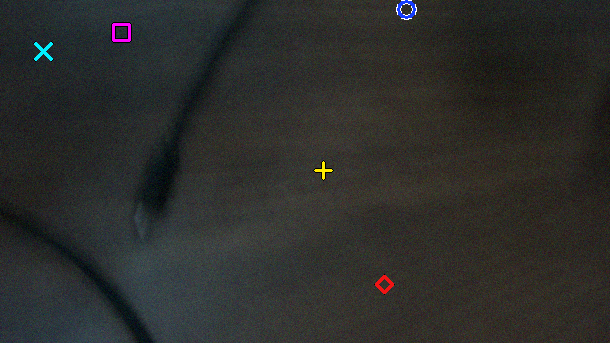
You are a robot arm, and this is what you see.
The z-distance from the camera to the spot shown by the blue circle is 247 mm.
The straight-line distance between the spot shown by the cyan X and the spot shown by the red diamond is 153 mm.
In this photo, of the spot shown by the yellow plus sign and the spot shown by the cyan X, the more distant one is the spot shown by the yellow plus sign.
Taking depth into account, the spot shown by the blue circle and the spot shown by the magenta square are 128 mm apart.
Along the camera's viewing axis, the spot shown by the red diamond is 217 mm out.
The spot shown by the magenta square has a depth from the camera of 196 mm.
